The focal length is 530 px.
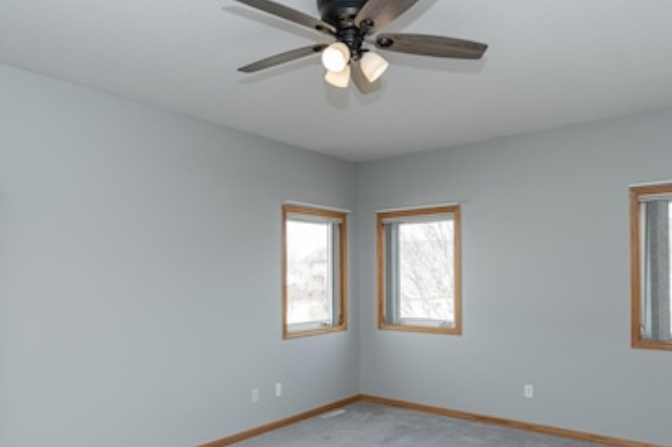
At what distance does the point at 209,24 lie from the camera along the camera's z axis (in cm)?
272

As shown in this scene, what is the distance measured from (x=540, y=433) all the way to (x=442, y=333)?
1256mm

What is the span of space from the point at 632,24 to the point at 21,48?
3.20 meters

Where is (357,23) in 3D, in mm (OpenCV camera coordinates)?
(85, -772, 2171)

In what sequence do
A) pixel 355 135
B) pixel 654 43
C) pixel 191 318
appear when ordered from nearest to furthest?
pixel 654 43
pixel 191 318
pixel 355 135

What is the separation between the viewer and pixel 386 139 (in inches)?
194

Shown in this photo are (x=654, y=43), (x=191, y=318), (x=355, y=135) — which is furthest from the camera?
(x=355, y=135)

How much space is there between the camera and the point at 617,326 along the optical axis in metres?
4.18

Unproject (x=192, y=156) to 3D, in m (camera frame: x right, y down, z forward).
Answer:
(-1.12, -0.51, 4.22)

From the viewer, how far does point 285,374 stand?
480 centimetres

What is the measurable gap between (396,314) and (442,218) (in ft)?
3.76

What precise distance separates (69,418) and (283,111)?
8.51 feet

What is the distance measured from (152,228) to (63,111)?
36.6 inches

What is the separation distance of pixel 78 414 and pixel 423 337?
3215 millimetres

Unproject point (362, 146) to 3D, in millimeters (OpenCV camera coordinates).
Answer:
(261, -716, 5216)

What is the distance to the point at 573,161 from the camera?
4526mm

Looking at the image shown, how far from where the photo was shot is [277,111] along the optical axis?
4.11 metres

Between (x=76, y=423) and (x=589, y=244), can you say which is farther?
(x=589, y=244)

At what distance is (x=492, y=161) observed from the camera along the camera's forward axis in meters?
5.01

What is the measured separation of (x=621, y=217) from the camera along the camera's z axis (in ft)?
13.9

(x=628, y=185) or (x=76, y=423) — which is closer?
(x=76, y=423)

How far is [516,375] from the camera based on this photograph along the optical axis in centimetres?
466

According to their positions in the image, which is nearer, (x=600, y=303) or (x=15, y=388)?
(x=15, y=388)
